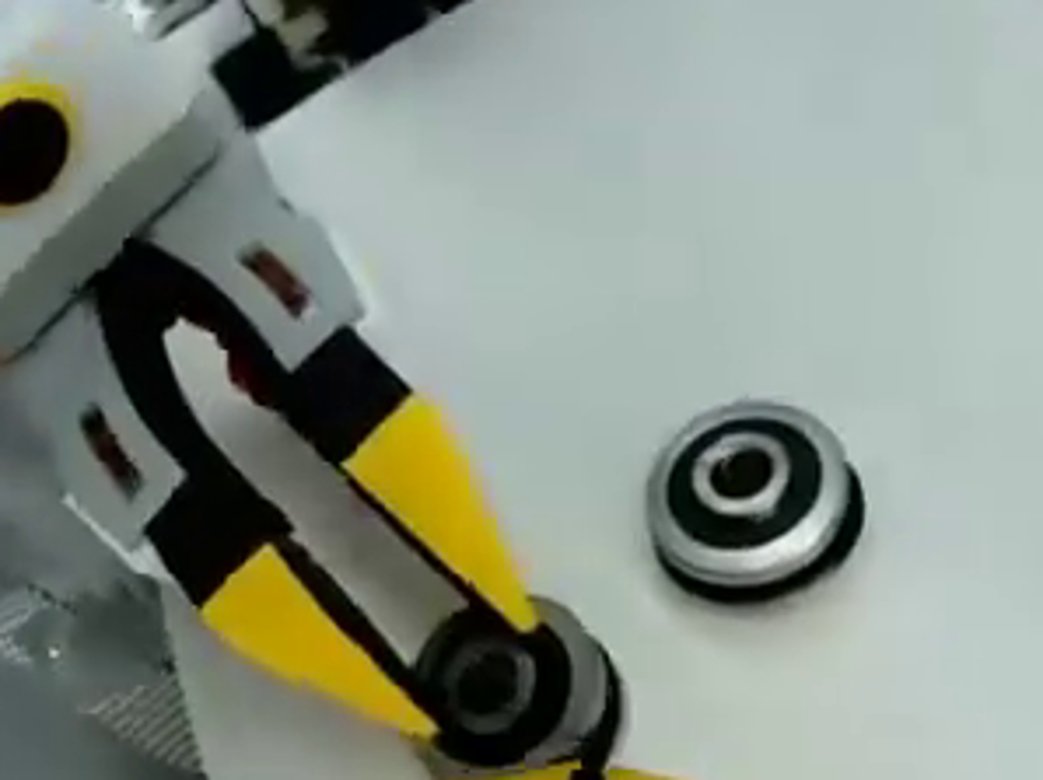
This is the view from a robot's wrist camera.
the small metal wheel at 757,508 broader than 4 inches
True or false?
false

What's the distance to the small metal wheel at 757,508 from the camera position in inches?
roughly 5 inches

